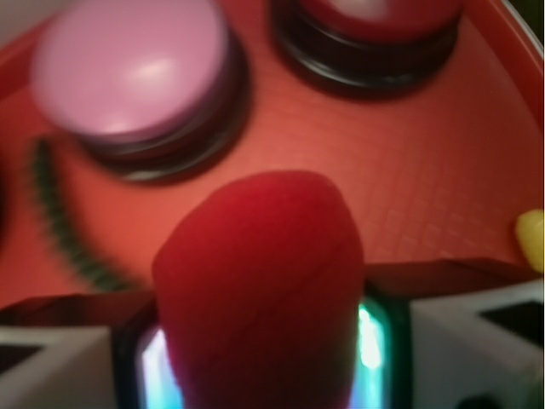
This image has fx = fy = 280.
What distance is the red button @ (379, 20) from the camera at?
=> 9.6 cm.
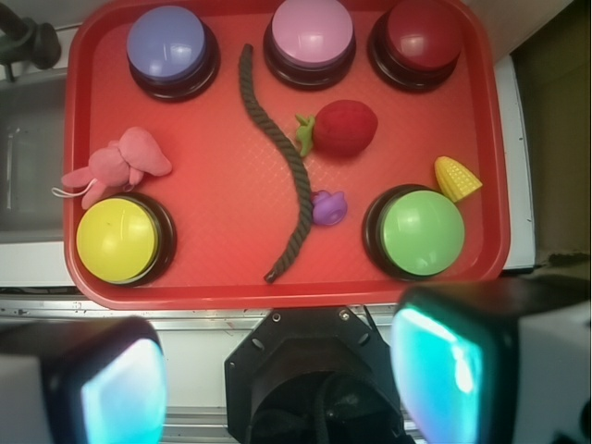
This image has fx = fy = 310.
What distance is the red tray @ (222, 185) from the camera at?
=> 28.5 cm.
